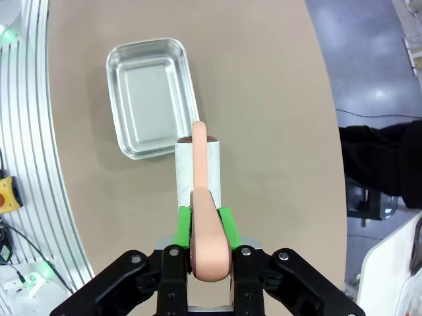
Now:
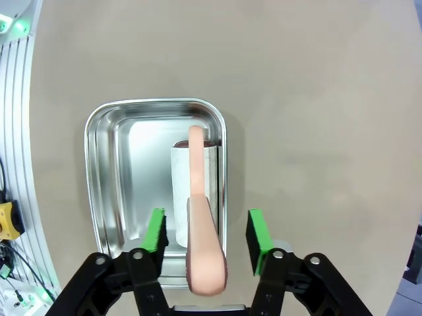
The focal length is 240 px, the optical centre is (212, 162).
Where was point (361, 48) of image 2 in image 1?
[257, 10]
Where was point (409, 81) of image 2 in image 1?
[296, 25]
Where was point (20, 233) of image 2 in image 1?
[19, 205]
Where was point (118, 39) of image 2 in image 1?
[111, 21]
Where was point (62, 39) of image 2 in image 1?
[71, 25]
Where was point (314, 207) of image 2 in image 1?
[247, 103]
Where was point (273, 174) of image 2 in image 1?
[216, 84]
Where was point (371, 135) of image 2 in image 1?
[274, 58]
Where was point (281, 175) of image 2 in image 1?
[221, 84]
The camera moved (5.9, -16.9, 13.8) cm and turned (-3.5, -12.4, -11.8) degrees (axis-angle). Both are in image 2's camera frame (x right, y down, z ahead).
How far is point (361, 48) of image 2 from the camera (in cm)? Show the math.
Same point in image 1: (257, 10)
Lens distortion: too large to triangulate
Depth ≈ 24.7 cm
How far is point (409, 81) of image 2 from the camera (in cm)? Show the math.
Same point in image 1: (296, 25)
Lens distortion: too large to triangulate
Depth ≈ 25.6 cm
